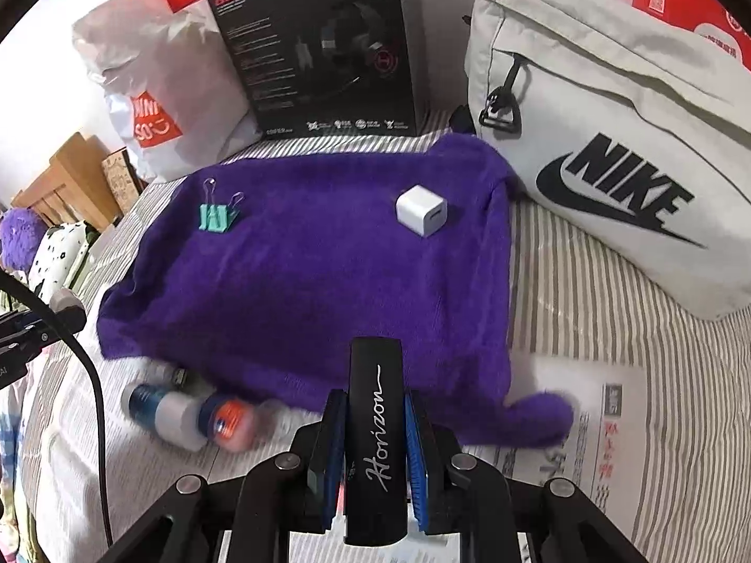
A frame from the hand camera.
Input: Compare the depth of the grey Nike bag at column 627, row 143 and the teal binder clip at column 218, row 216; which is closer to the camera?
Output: grey Nike bag
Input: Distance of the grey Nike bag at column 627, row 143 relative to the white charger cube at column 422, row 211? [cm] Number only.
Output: 16.2
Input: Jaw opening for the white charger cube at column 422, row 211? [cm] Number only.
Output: 4.1
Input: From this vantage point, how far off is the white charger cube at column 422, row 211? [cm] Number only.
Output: 22.6
